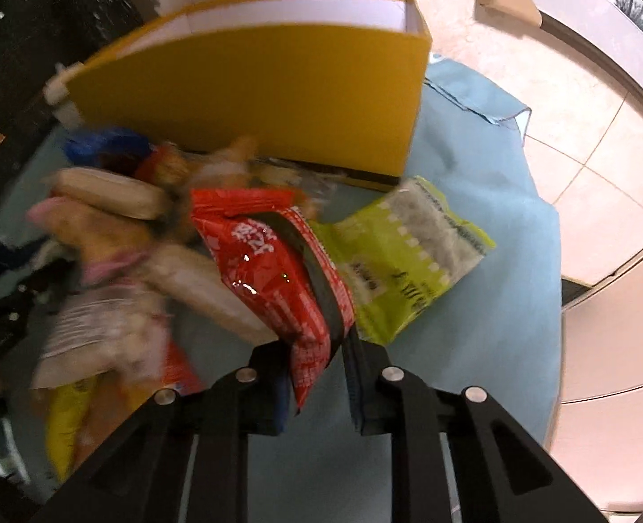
Query: What's the range from the camera to the red packet at pixel [274, 270]?
a) 3.2 inches
b) 1.1 inches
c) 1.9 inches
Result: a) 3.2 inches
Query: Does the spot at pixel [482, 134] lie farther from the camera than the spot at pixel [450, 301]?
a) Yes
b) No
Result: a) Yes
Query: Please tell me whether the spot at pixel [443, 160] or the spot at pixel [218, 400] is farther from the camera.
a) the spot at pixel [218, 400]
b) the spot at pixel [443, 160]
Result: b) the spot at pixel [443, 160]
